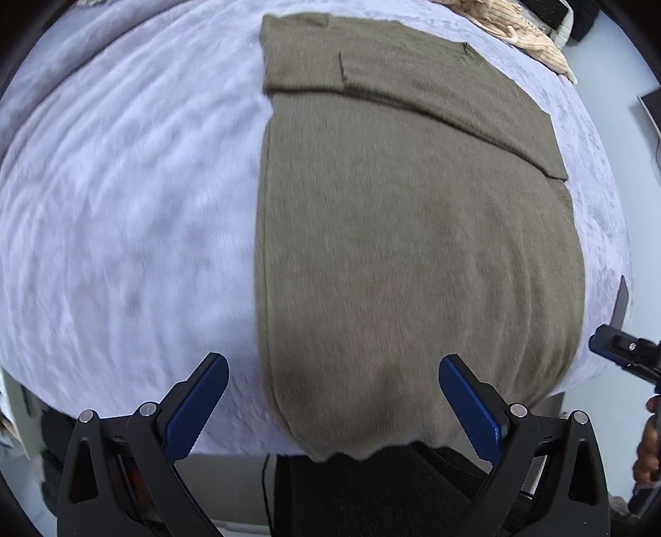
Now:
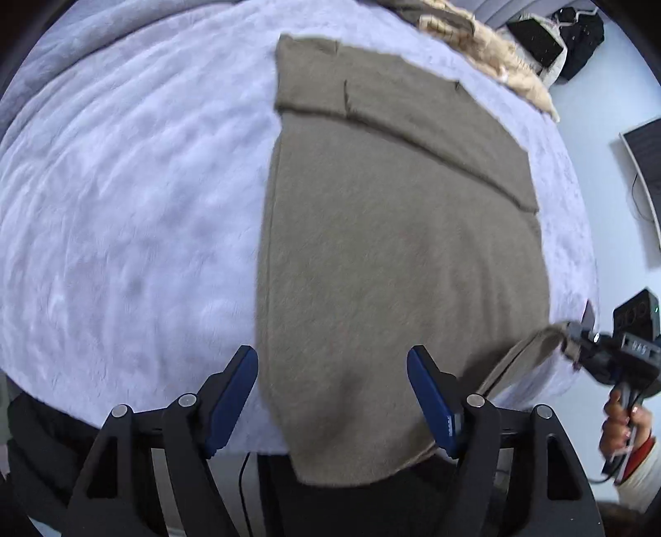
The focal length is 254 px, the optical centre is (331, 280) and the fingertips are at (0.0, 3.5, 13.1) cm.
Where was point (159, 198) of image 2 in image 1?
[148, 208]
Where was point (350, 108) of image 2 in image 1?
[347, 79]
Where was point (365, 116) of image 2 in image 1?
[366, 86]
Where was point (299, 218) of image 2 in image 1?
[298, 208]
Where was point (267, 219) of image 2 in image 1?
[260, 213]
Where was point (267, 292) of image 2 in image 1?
[266, 295]
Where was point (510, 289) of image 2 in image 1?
[544, 271]
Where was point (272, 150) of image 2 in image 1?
[262, 137]
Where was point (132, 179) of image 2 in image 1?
[122, 192]
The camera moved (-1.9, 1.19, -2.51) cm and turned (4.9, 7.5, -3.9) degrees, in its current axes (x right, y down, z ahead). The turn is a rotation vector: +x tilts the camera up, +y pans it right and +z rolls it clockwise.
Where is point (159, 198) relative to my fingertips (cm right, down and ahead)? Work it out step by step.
Same point in image 1: (148, 208)
Lens distortion: too large to triangulate
Estimated depth ≈ 17.0 cm
Right of the camera ≈ -14.5 cm
Down from the camera ≈ -6.9 cm
From the fingertips = (right, down, depth) - fingertips = (-14.5, -6.9, 17.0) - (0.0, 3.5, 13.1) = (-14.5, -10.4, 3.9) cm
Between the fingers? no
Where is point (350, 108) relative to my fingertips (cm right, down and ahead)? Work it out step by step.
Same point in image 1: (347, 79)
Lens distortion: too large to triangulate
Estimated depth ≈ 23.9 cm
Right of the camera ≈ 2.1 cm
Down from the camera ≈ -19.5 cm
From the fingertips = (right, down, depth) - fingertips = (2.1, -19.5, 23.9) - (0.0, 3.5, 13.1) = (2.1, -23.0, 10.8) cm
Between the fingers? no
